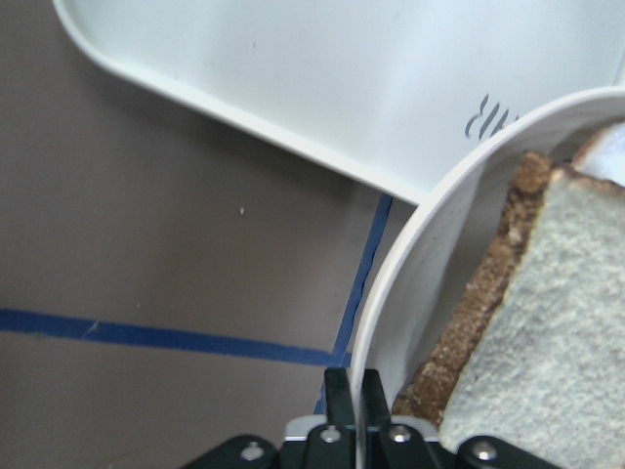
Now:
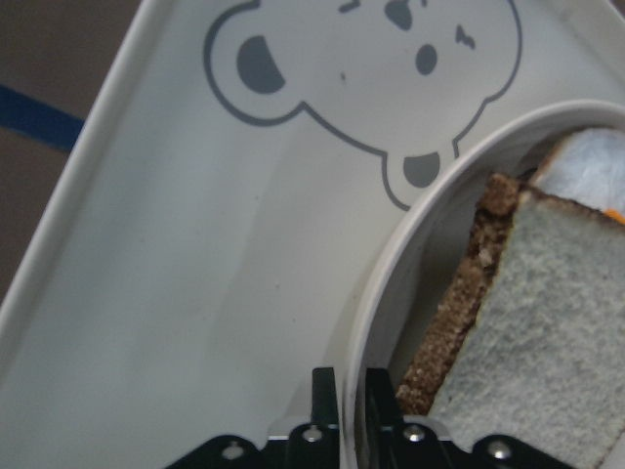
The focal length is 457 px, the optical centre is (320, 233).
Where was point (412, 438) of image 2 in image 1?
on the gripper
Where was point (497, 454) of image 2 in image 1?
on the gripper
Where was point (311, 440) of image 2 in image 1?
on the gripper
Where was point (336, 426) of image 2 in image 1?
on the gripper
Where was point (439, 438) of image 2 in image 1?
on the gripper
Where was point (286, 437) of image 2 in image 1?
on the gripper
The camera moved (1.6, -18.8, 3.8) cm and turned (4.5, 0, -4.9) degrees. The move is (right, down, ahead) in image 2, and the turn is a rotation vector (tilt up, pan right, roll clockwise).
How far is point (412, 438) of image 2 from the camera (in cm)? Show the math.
In image 1: it moves with the camera, so can't triangulate
Depth ≈ 11.2 cm
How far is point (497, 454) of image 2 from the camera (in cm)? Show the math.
In image 1: it moves with the camera, so can't triangulate
Depth ≈ 10.4 cm
